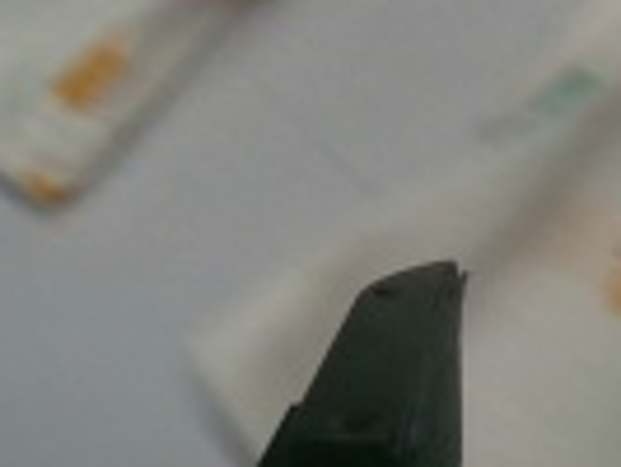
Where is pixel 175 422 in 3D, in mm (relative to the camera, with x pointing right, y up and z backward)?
(-20, -29, -163)

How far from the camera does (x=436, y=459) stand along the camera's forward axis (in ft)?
0.28

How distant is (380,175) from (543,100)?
30 mm

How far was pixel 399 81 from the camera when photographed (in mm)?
182

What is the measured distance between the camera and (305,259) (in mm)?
170

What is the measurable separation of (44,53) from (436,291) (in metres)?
0.14

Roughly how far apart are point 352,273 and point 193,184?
1.43 inches

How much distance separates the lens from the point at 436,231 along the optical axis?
0.16 meters

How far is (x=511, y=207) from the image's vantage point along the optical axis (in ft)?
0.53

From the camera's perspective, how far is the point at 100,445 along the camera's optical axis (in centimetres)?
16.6

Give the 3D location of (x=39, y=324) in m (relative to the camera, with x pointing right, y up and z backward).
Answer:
(-0.043, -0.015, -0.182)

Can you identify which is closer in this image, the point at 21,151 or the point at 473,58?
the point at 473,58

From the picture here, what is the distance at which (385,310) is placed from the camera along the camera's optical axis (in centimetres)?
9.4

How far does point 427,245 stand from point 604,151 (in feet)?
0.11

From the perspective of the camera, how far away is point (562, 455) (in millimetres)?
137

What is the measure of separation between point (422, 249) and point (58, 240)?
0.07 m

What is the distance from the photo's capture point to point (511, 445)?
0.459ft

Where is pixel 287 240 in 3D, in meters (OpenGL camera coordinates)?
(-0.003, -0.001, -0.173)
